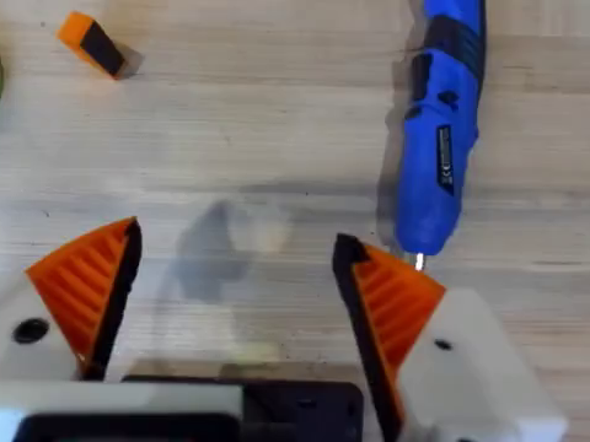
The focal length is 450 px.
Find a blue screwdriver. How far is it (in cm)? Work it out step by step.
Location: (444, 123)
Edge pixels: (403, 125), (476, 133)
Apparent size = √((476 − 403)² + (133 − 125)²) = 73 px
Real size ≈ 5.2 cm
Distance = focal length × real size ÷ apparent size = 450 × 5.2 ÷ 73 = 32.1 cm
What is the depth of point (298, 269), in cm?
36.9
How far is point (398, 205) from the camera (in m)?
0.343
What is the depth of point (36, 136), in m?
0.369
